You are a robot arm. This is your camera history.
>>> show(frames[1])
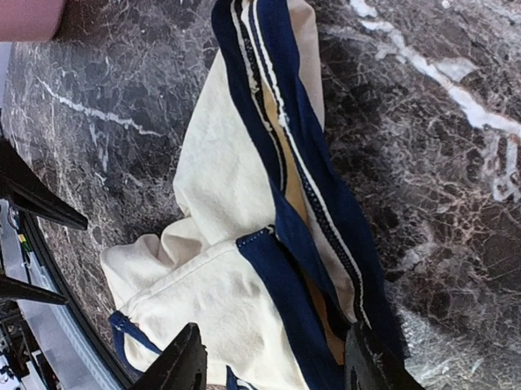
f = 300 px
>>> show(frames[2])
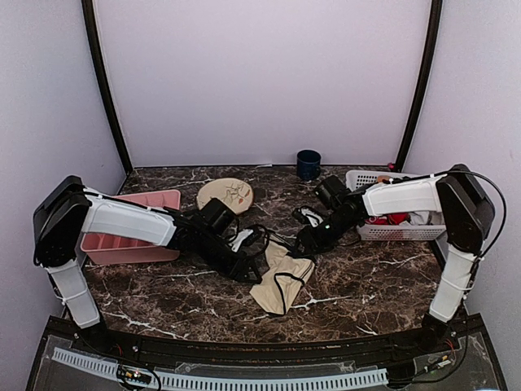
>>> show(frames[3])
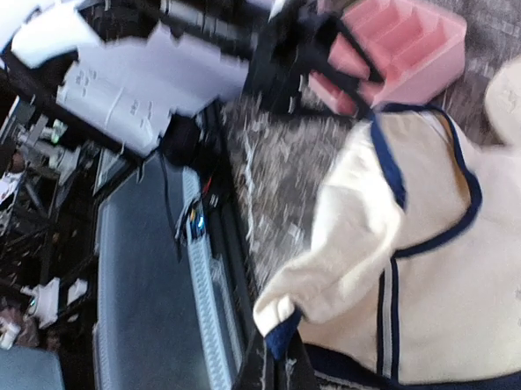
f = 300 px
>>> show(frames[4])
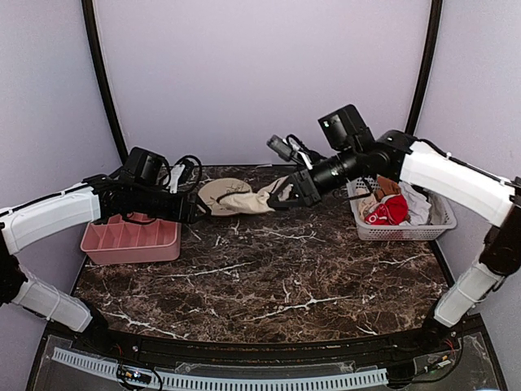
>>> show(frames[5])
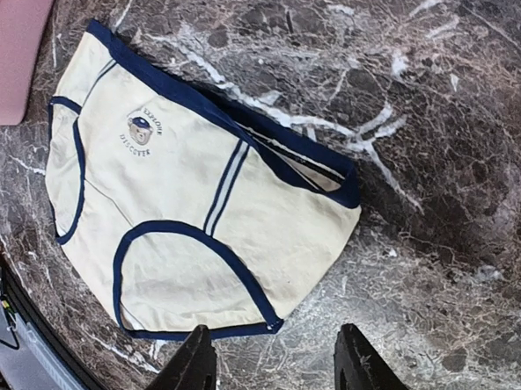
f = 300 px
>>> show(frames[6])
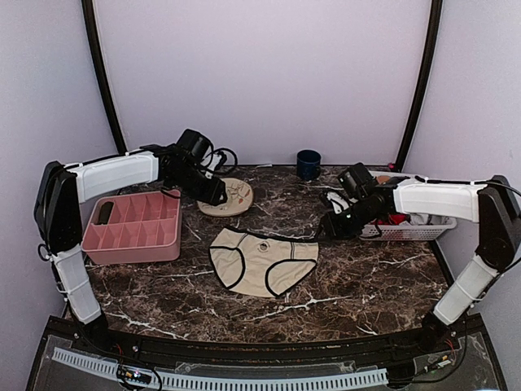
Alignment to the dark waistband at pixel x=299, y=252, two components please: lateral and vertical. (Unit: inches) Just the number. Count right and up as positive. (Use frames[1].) 0.3, 1.2
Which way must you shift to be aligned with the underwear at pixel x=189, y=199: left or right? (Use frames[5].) left
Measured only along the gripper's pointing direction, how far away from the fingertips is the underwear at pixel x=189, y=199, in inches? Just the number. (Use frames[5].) 4.4
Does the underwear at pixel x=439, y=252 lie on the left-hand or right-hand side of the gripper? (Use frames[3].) right
